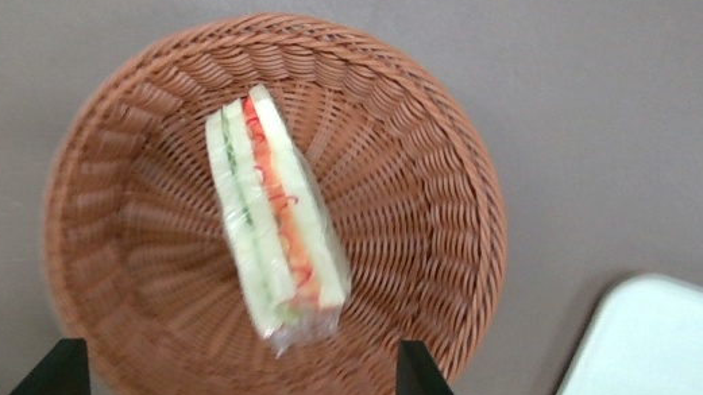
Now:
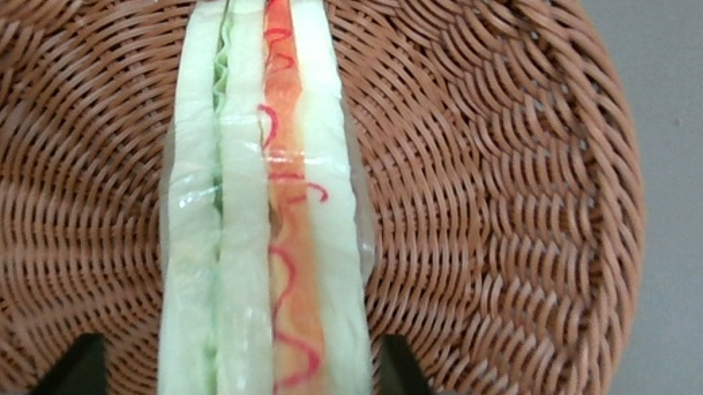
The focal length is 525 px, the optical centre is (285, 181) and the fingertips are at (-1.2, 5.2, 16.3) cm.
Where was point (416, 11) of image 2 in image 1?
[325, 76]
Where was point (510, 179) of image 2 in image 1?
[416, 147]
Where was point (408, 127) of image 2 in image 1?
[347, 139]
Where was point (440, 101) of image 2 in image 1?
[361, 117]
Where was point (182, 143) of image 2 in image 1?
[224, 197]
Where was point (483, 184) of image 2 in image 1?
[406, 154]
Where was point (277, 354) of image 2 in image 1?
[293, 277]
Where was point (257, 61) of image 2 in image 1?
[246, 142]
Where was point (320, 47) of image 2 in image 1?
[275, 124]
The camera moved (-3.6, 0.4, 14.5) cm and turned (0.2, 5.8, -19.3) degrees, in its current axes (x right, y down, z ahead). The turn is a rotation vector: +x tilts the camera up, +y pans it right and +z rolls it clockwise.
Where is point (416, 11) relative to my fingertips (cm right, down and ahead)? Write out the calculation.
Same point in image 1: (325, 76)
Lens distortion: small
Corrected for the turn = (325, 76) rotated by (-0.2, -5.8, 19.3) degrees = (305, 89)
Parallax in x = 305 - 416 = -111 px
Pixels from centre = 305 - 285 = 20 px
Depth = (focal length * move right - pixels from centre * move ahead) / parallax = (525 * (-3.6) - 20 * 14.5) / (-111) = (-1890 - 290) / (-111) = -2180 / (-111) = 19.6 cm
Right of the camera = (x - centre x) * depth / focal length = (416 - 285) * 19.6 / 525 = 4.9 cm
Down from the camera = (y - centre y) * depth / focal length = (11 - 181) * 19.6 / 525 = -6.3 cm
From the fingertips = (right, down, depth) - fingertips = (4.9, -6.3, 19.6) - (-1.2, 5.2, 16.3) = (6.1, -11.5, 3.3) cm
Would closing now pinch that exact spot? no
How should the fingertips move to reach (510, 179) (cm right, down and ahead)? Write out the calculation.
Same point in image 1: (416, 147)
Lens distortion: small
Corrected for the turn = (416, 147) rotated by (-0.2, -5.8, 19.3) degrees = (365, 185)
Parallax in x = 365 - 510 = -145 px
Pixels from centre = 365 - 285 = 80 px
Depth = (focal length * move right - pixels from centre * move ahead) / parallax = (525 * (-3.6) - 80 * 14.5) / (-145) = (-1890 - 1160) / (-145) = -3050 / (-145) = 21.0 cm
Right of the camera = (x - centre x) * depth / focal length = (510 - 285) * 21.0 / 525 = 9.0 cm
Down from the camera = (y - centre y) * depth / focal length = (179 - 181) * 21.0 / 525 = -0.1 cm
From the fingertips = (right, down, depth) - fingertips = (9.0, -0.1, 21.0) - (-1.2, 5.2, 16.3) = (10.2, -5.3, 4.7) cm
Would closing now pinch that exact spot? no
